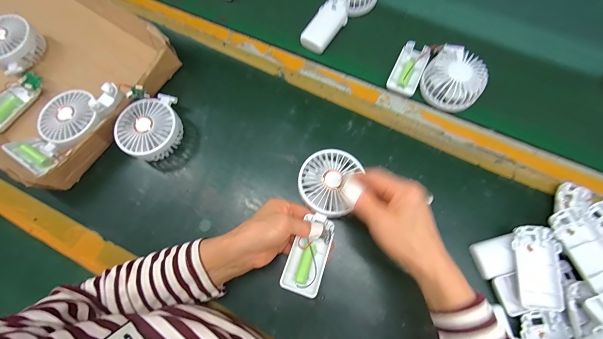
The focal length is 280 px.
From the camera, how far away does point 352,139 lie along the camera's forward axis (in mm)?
421

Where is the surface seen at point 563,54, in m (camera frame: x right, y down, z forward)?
(0.477, -0.209, 0.503)

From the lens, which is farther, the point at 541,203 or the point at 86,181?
the point at 86,181

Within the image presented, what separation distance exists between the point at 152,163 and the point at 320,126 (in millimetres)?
263

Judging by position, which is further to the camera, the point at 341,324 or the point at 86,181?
the point at 86,181

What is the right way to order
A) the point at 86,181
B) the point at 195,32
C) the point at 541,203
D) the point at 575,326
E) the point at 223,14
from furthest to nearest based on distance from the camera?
the point at 223,14
the point at 195,32
the point at 86,181
the point at 541,203
the point at 575,326

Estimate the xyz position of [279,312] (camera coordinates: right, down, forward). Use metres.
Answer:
(-0.028, 0.183, 0.355)

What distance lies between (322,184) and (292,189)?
0.061 m

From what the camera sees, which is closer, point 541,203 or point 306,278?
point 306,278

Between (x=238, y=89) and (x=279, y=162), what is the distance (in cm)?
14.4

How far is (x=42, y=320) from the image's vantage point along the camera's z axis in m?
0.242

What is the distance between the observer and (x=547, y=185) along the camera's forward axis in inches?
15.12

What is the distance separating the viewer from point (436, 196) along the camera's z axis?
1.279ft

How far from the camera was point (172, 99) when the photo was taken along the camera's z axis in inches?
16.94

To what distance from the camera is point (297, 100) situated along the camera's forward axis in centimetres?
44.4

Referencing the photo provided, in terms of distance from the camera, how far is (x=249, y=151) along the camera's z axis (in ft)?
1.378

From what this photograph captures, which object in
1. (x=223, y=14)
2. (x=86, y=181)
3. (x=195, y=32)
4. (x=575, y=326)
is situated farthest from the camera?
(x=223, y=14)

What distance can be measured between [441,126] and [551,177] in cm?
16.0

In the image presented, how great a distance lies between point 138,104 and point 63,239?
223 mm

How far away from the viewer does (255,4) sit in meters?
0.533

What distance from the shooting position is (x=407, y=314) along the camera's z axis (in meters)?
0.349

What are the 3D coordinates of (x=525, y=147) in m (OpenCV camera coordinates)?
(0.326, -0.032, 0.403)

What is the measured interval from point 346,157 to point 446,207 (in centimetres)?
15.9
